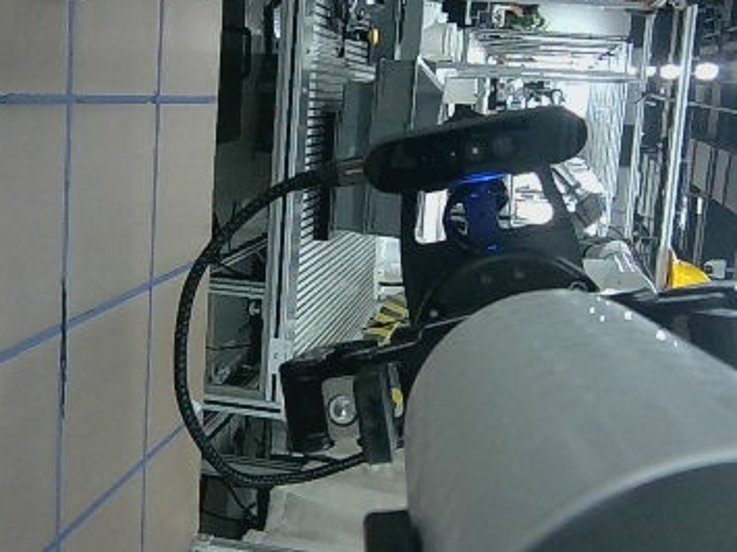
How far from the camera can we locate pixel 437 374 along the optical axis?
182 mm

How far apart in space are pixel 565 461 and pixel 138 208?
1.102m

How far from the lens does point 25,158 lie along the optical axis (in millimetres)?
896

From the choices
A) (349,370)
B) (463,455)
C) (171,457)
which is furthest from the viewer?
(171,457)

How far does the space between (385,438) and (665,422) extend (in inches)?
6.19

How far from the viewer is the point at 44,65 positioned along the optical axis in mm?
909

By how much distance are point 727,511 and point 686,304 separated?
5.52 inches

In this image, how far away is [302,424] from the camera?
0.285 metres

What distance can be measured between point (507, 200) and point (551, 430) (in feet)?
0.751

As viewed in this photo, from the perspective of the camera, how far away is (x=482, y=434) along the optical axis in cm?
14.5

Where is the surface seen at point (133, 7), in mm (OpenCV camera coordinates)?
(-271, -311, 1090)

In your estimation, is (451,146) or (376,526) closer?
(376,526)

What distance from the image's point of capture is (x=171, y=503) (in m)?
1.420

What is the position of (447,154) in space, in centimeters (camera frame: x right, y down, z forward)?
(2.9, -4.5, 35.5)

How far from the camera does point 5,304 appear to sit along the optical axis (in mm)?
895

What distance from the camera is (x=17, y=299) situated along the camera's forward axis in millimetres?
916

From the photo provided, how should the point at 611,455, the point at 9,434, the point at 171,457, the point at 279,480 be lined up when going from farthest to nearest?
the point at 171,457 → the point at 9,434 → the point at 279,480 → the point at 611,455

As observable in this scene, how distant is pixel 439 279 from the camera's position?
0.336m

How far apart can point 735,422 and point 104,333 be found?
105.8 centimetres

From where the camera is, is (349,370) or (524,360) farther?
(349,370)

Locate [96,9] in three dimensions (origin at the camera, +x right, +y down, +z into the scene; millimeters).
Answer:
(-288, -282, 996)

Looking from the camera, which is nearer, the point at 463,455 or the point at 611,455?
the point at 611,455

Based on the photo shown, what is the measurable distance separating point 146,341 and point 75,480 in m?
0.220
